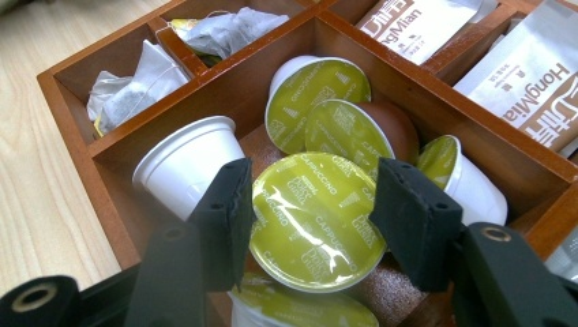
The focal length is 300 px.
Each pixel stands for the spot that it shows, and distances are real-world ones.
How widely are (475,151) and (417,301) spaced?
0.07m

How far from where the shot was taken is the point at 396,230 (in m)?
0.08

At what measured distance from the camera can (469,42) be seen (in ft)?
0.41

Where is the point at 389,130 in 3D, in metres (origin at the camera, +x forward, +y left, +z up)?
(0.114, -0.039, 0.013)

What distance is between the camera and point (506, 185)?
0.357 feet

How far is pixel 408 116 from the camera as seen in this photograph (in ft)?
0.43

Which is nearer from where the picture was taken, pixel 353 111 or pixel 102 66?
pixel 353 111

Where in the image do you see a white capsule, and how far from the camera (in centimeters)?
(186, 164), 11.9 centimeters

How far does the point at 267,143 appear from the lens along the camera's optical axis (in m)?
0.17

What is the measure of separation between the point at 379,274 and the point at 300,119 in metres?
0.08

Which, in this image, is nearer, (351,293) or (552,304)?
(552,304)

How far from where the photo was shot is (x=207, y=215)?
68 millimetres

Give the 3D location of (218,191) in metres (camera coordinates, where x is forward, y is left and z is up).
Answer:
(0.078, 0.018, -0.007)

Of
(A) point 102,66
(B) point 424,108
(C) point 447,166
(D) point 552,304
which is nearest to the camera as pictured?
(D) point 552,304

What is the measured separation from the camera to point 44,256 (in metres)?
0.16

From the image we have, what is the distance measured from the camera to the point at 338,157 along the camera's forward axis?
0.12m

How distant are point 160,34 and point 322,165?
10.9cm

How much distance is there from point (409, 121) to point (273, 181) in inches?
2.50
